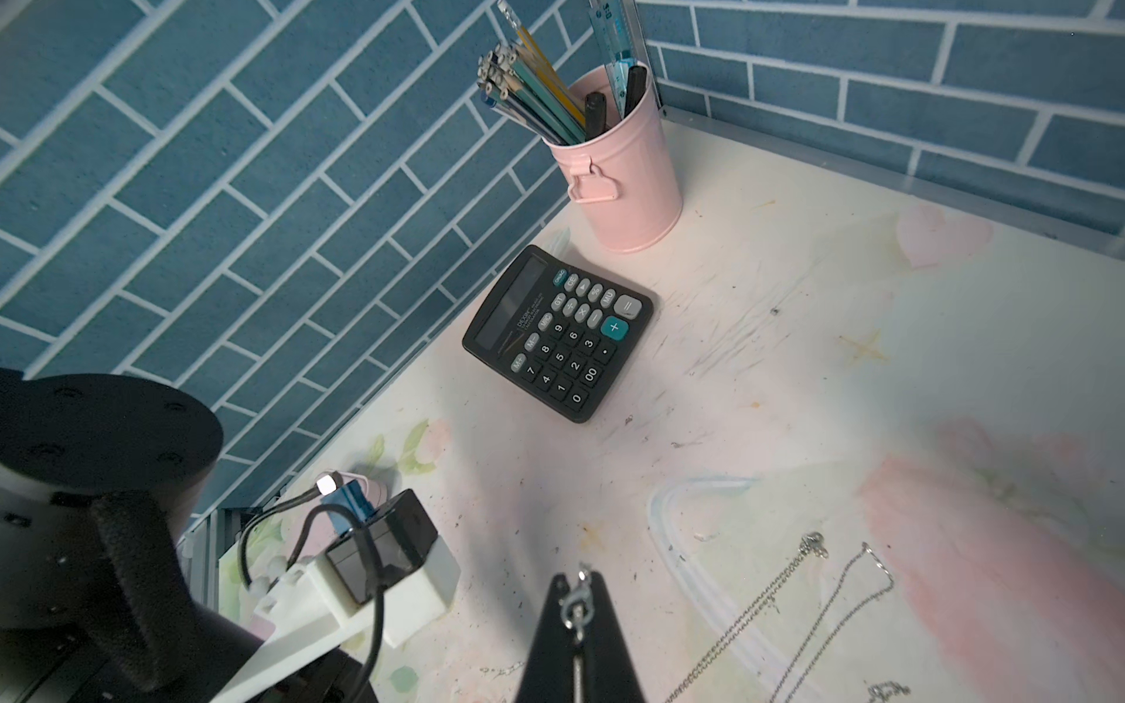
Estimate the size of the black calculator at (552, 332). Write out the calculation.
Physical span ≈ 11.6 cm
Edges: (519, 386), (591, 273)
Span in pixels = sqrt((591 - 519)^2 + (386 - 273)^2) = 134 px
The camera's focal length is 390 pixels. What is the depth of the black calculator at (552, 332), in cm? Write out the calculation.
Depth = focal length * physical span / span in pixels = 390 * 11.6 / 134 = 33.8 cm
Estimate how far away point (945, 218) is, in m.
0.273
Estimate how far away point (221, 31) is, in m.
0.293
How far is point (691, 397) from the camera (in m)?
0.298
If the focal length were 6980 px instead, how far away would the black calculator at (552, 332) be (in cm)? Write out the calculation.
Depth = focal length * physical span / span in pixels = 6980 * 11.6 / 134 = 604.2 cm
